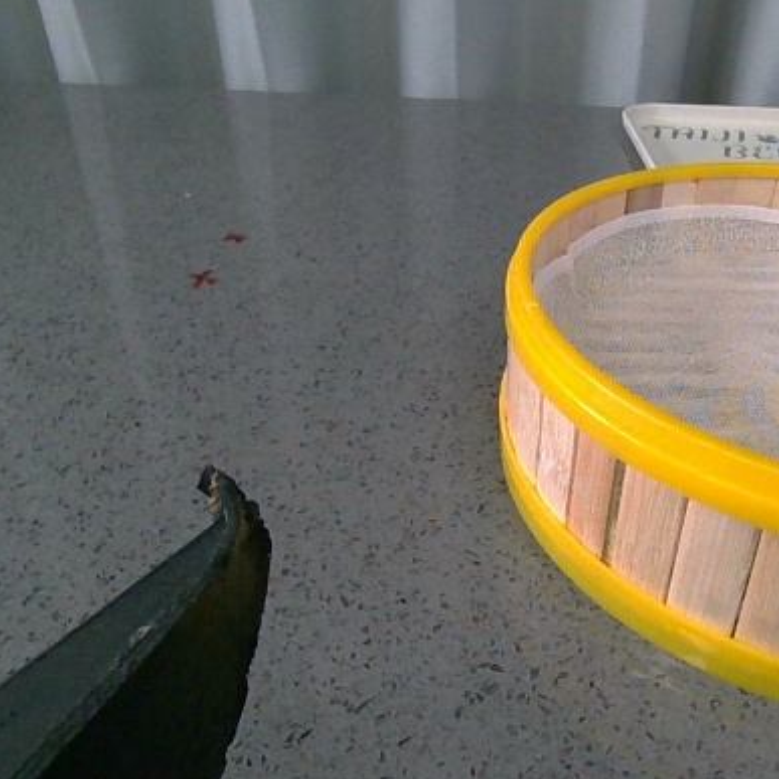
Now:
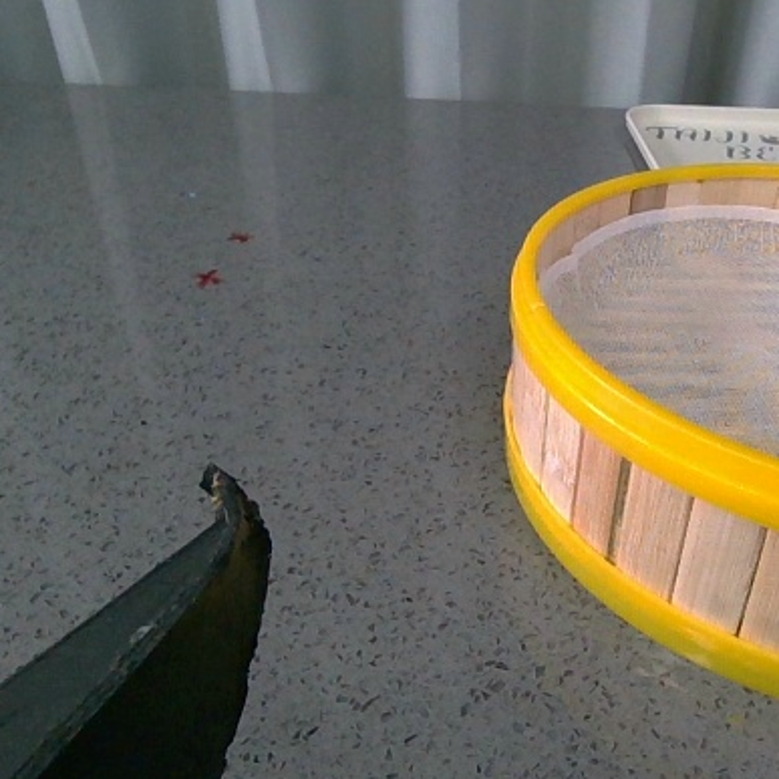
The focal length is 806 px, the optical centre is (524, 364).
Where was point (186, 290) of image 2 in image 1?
[180, 291]
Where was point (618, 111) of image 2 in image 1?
[615, 110]
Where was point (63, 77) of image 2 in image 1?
[58, 77]
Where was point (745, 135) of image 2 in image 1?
[742, 134]
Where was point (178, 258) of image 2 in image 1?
[173, 259]
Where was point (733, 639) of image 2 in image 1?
[728, 640]
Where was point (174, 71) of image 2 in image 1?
[170, 71]
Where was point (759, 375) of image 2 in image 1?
[755, 375]
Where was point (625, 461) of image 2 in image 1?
[619, 463]
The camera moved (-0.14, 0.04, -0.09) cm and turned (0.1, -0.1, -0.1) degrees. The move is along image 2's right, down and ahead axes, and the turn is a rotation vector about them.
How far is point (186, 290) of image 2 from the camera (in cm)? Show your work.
Same point in image 1: (180, 291)
Lens distortion: small
Without the rotation = (180, 291) rotated by (-0.1, 0.1, 0.1) degrees = (182, 292)
Disparity in x = 182 − 186 = -4 px, too small to triangulate
Estimated depth ≈ 37.0 cm
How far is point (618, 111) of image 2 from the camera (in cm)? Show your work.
Same point in image 1: (615, 110)
Lens distortion: small
Without the rotation = (615, 110) rotated by (-0.1, 0.1, 0.1) degrees = (617, 112)
Disparity in x = 617 − 618 = -1 px, too small to triangulate
Estimated depth ≈ 67.1 cm
